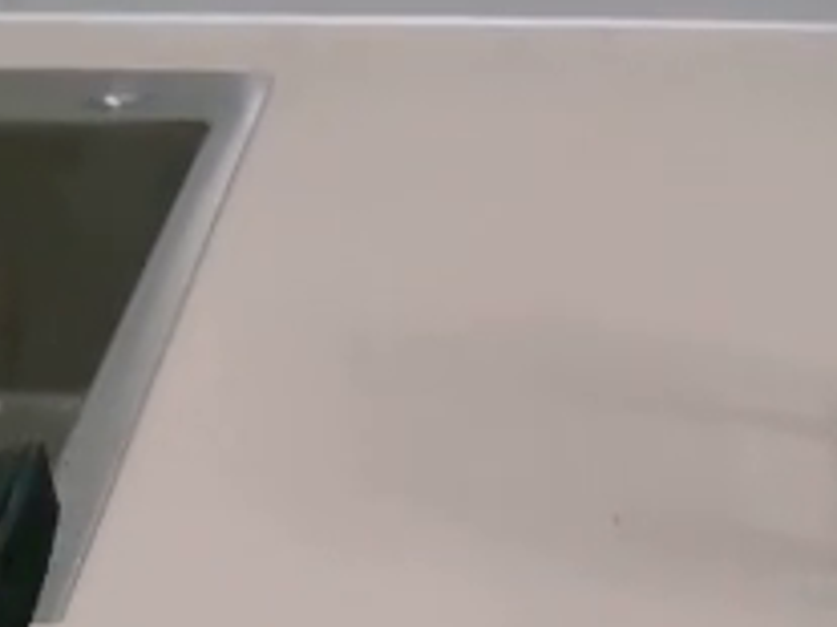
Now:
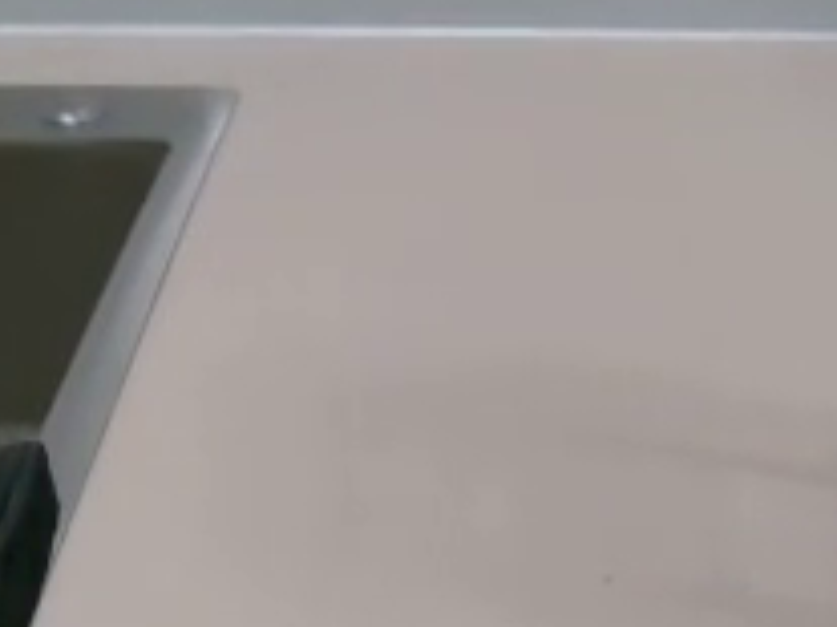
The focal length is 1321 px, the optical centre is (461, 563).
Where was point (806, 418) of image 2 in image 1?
[802, 376]
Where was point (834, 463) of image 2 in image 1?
[828, 417]
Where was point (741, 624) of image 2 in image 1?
[737, 557]
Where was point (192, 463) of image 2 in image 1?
[232, 411]
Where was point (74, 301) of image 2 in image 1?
[115, 274]
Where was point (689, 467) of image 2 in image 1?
[692, 418]
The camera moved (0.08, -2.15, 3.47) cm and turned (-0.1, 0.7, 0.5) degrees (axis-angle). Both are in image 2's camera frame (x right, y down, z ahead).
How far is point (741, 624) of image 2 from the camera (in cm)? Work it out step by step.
In image 1: (737, 557)
Lens distortion: small
Without the rotation = (737, 557) rotated by (0.1, -0.7, -0.5) degrees = (720, 552)
Shift in y = 552 - 624 = -72 px
Pixels from centre = 552 - 563 = -11 px
Depth = (focal length × move down - pixels from centre × move ahead) / shift = (1321 × (-2.15) - (-11) × 3.47) / (-72) = (-2840.15 - (-38.17)) / (-72) = -2801.98 / (-72) = 38.9 cm
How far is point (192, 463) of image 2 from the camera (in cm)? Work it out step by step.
In image 1: (232, 411)
Lens distortion: small
Without the rotation = (232, 411) rotated by (0.1, -0.7, -0.5) degrees = (214, 410)
Shift in y = 410 - 463 = -53 px
Pixels from centre = 410 - 563 = -153 px
Depth = (focal length × move down - pixels from centre × move ahead) / shift = (1321 × (-2.15) - (-153) × 3.47) / (-53) = (-2840.15 - (-530.91)) / (-53) = -2309.24 / (-53) = 43.6 cm
